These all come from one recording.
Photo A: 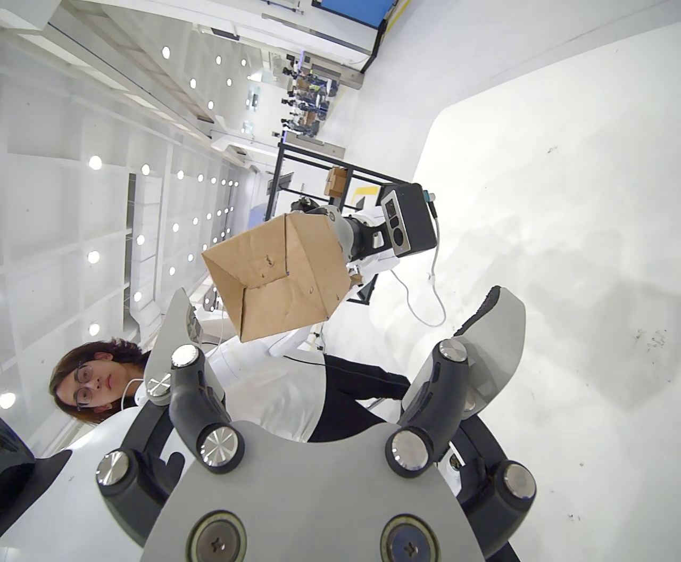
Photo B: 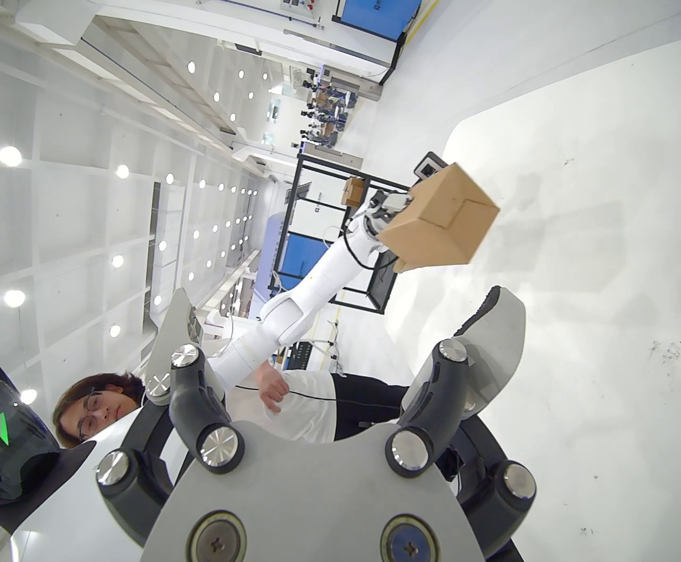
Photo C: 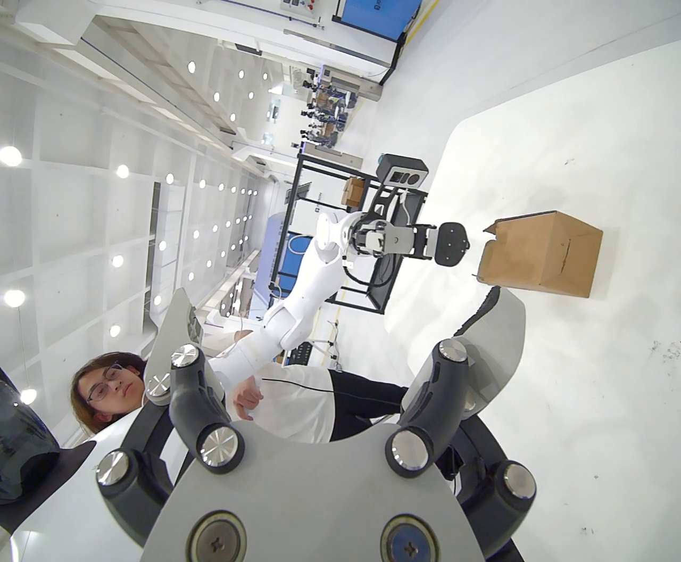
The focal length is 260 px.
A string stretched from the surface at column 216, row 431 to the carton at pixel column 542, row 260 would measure 34 centimetres.
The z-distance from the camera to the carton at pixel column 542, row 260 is 27 centimetres.
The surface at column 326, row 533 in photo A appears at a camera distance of 5 centimetres.
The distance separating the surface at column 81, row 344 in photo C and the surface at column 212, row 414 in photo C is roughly 472 centimetres.
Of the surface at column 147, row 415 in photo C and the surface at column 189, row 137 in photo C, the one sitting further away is the surface at column 189, row 137 in photo C.
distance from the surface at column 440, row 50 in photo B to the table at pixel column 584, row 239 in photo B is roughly 333 centimetres
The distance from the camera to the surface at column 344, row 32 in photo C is 332 centimetres.
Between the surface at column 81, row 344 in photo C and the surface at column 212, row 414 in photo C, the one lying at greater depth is the surface at column 81, row 344 in photo C.
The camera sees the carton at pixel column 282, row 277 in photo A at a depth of 19 centimetres.
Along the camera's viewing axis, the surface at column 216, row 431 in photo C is 6 centimetres out.
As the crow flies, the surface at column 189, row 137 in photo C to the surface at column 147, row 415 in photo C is 563 centimetres.
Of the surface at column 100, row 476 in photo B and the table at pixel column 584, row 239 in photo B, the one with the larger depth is the table at pixel column 584, row 239 in photo B.
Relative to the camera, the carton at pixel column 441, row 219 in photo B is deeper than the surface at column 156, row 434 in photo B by 19 centimetres.
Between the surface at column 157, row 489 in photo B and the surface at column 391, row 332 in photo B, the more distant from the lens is the surface at column 391, row 332 in photo B.
